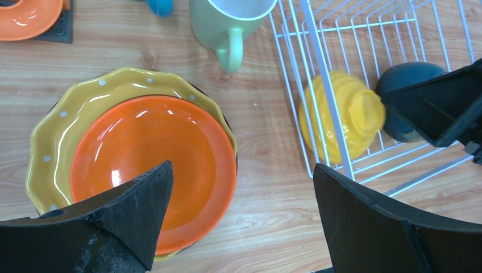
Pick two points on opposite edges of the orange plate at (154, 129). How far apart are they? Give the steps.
True size: about 15.0 cm
Edges: (91, 125), (224, 211)
Apparent size = sqrt((224 - 91)^2 + (211 - 125)^2) = 158 px
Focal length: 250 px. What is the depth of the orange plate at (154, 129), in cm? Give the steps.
Depth = focal length * true size / apparent size = 250 * 15.0 / 158 = 23.7 cm
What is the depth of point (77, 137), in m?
0.236
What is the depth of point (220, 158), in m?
0.261
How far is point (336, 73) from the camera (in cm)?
30.8
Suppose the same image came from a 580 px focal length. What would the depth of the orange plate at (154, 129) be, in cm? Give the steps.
Depth = focal length * true size / apparent size = 580 * 15.0 / 158 = 55.1 cm
